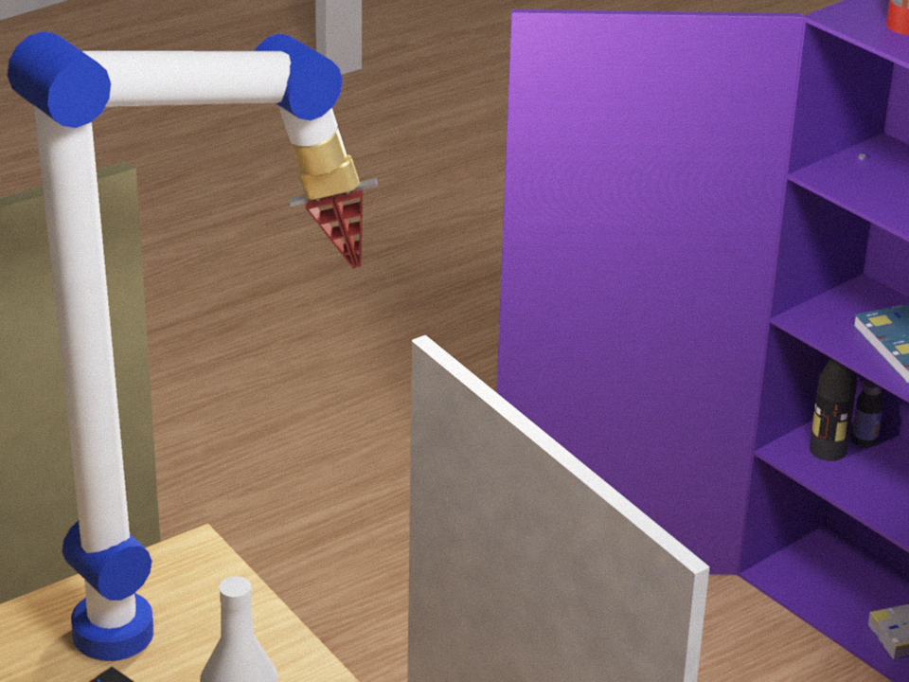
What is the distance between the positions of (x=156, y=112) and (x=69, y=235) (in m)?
2.941

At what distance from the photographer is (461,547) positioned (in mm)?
2768

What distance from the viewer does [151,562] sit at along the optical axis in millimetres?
2393

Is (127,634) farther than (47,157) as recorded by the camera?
Yes

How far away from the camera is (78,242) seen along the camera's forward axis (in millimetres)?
2146

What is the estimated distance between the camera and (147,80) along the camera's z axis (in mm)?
2121

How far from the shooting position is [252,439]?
3974mm

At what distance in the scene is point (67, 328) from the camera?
2204mm

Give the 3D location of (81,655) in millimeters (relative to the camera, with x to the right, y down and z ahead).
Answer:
(-415, 349, 2435)

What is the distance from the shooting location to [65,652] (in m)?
2.438

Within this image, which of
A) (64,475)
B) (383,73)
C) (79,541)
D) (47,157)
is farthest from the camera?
(383,73)

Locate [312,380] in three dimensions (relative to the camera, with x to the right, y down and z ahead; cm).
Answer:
(-26.8, 7.4, 413.6)

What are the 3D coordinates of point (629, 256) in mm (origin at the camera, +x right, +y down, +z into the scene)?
(266, -129, 3329)

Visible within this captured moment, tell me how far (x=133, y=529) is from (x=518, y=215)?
83.2cm

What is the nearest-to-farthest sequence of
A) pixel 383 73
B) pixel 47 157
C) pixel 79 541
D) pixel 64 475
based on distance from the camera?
pixel 47 157 < pixel 79 541 < pixel 64 475 < pixel 383 73

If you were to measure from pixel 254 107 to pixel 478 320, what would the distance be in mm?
1030

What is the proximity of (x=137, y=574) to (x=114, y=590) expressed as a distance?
31 mm

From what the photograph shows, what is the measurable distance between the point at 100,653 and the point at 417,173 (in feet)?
8.279

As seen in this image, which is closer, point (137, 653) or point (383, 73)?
point (137, 653)

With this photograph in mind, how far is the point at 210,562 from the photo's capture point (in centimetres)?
257.6

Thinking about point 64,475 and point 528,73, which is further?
point 528,73

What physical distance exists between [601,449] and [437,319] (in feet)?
2.843

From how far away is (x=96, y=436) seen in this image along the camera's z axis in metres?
2.276
